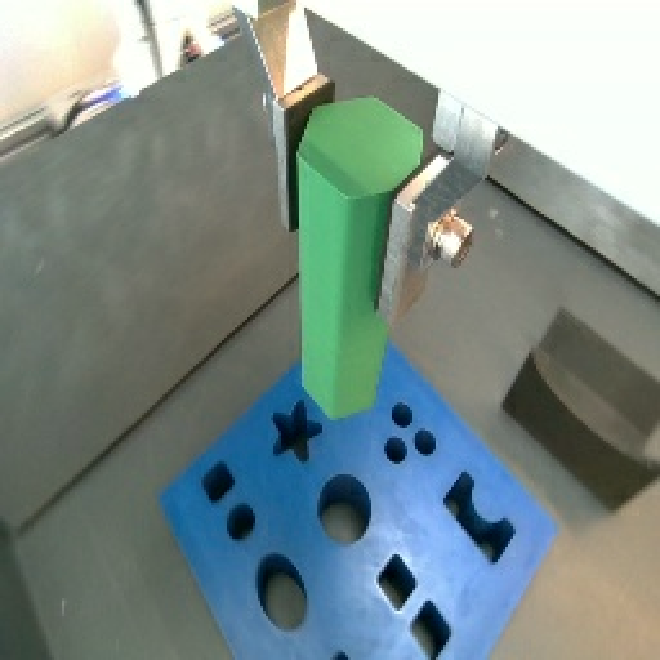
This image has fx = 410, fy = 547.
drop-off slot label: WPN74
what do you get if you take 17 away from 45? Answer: you get 28.
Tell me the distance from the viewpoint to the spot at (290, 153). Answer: 13.7cm
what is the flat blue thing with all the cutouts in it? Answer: it looks like a shape-sorting board with holes for different shaped pegs.
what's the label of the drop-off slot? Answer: the drop-off slot's label is WPN74.
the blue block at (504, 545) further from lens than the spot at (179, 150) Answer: nope
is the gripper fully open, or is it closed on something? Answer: it's closed on something, with its two jaws gripping an object.
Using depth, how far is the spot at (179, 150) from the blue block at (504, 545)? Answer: 42.0cm
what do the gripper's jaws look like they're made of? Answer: they look like they're made of metal.
